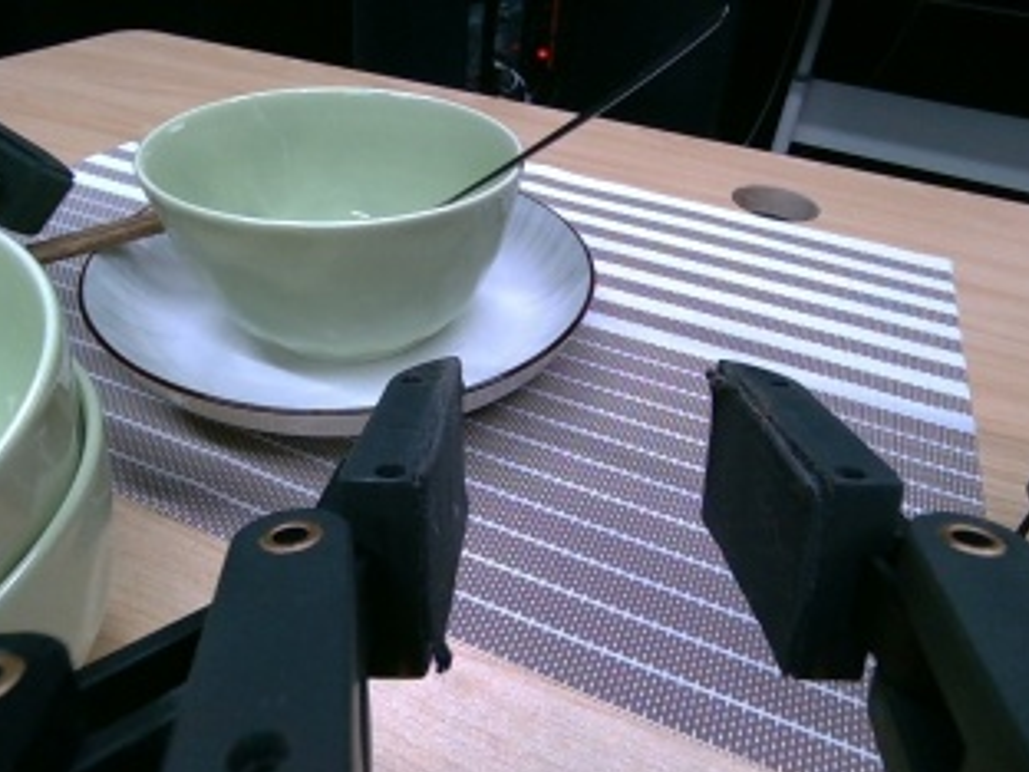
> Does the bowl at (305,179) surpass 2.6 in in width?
yep
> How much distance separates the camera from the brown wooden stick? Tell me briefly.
It's about 10.0 in away.
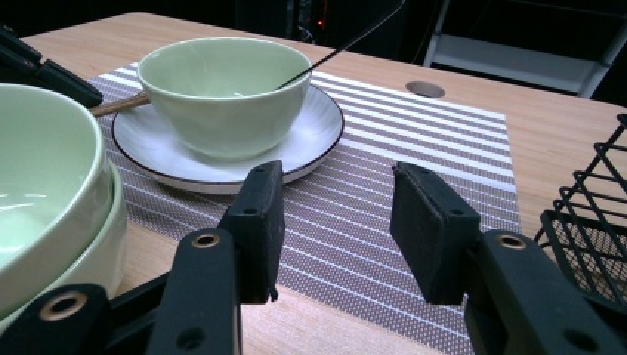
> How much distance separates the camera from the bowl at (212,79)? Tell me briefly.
It's about 11.1 in away.
